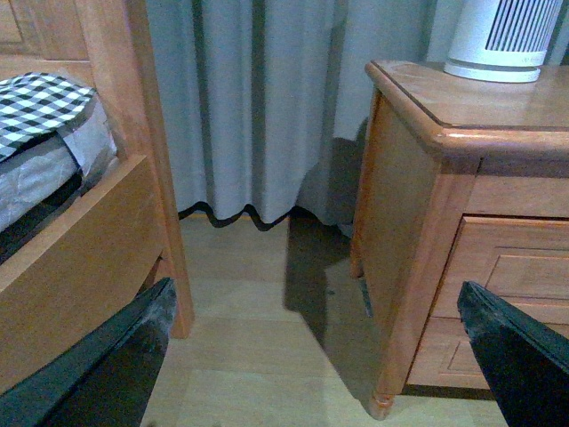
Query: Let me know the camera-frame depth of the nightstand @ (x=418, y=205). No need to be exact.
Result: 393 mm
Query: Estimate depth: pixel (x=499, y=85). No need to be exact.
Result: 478 mm
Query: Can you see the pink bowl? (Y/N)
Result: N
